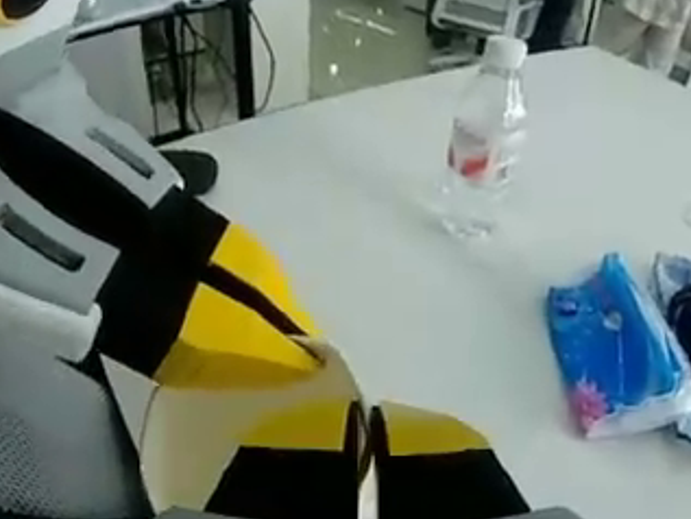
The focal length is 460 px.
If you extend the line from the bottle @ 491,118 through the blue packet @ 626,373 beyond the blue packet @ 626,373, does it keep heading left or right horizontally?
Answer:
right
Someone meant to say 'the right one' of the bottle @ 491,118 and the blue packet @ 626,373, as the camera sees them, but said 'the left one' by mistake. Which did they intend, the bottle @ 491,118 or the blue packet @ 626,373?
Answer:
the blue packet
